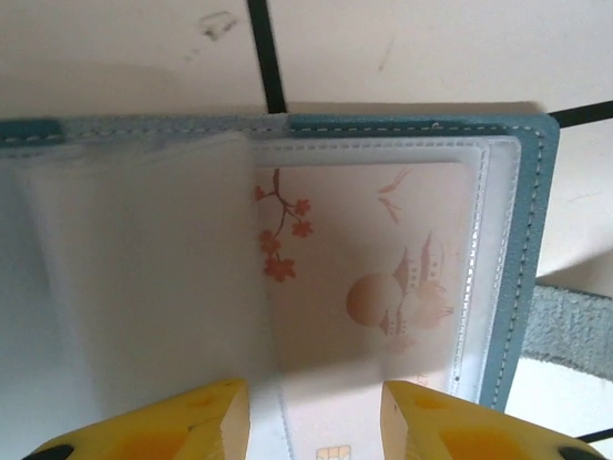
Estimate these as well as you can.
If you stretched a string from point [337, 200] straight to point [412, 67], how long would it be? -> 3.1 cm
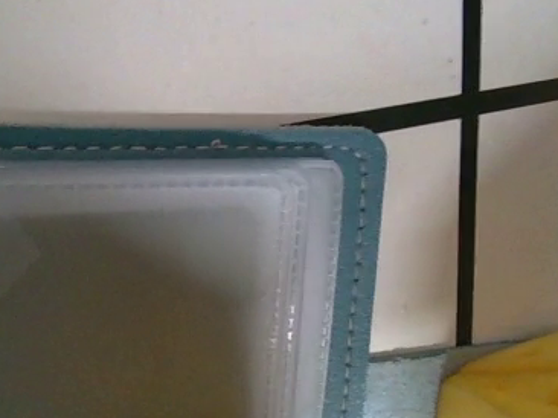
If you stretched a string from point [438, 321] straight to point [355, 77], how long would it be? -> 5.0 cm
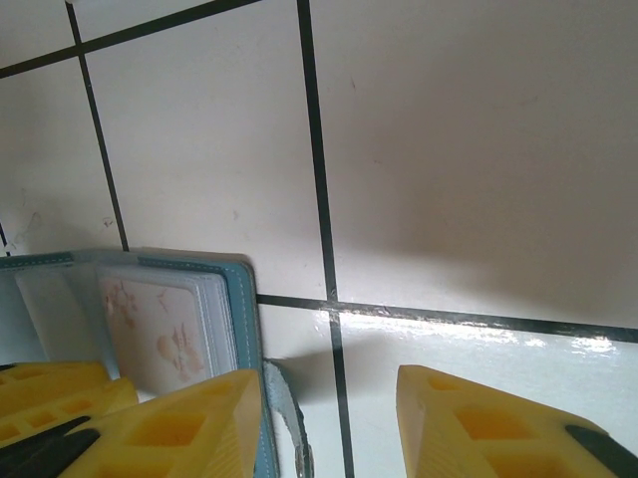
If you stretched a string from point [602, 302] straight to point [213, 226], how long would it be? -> 12.5 cm
